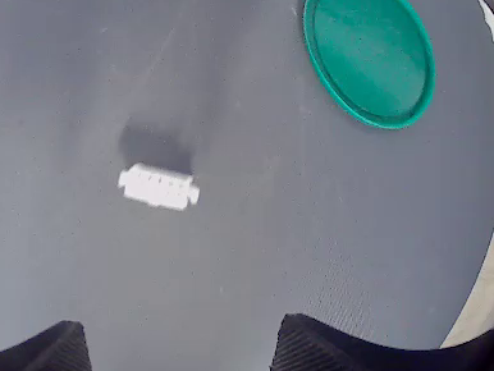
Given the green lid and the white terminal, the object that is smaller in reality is the white terminal.
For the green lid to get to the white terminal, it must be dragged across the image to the left.
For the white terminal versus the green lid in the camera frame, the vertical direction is down.
